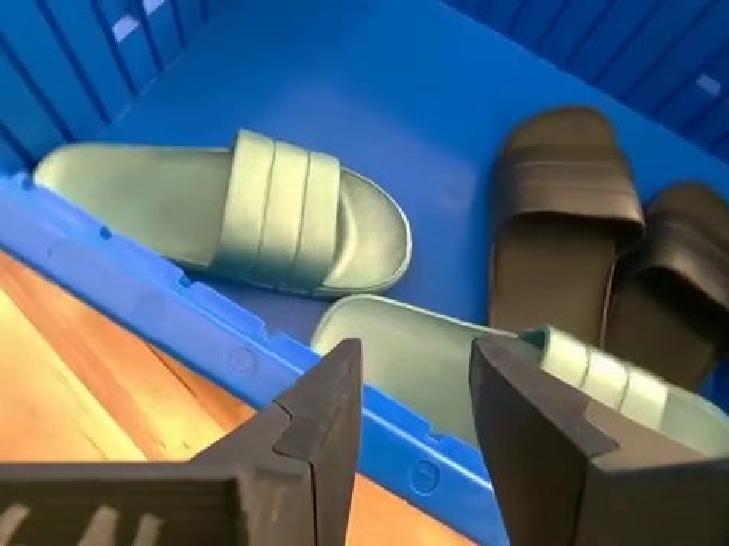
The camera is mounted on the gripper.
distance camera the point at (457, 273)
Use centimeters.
38.7 cm

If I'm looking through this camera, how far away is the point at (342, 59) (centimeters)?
44.4 cm

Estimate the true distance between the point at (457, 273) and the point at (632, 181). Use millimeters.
146 mm

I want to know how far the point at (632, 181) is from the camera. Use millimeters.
362 mm

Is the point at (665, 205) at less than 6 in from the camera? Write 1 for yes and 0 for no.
0

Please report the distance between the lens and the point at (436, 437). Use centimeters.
15.5 cm

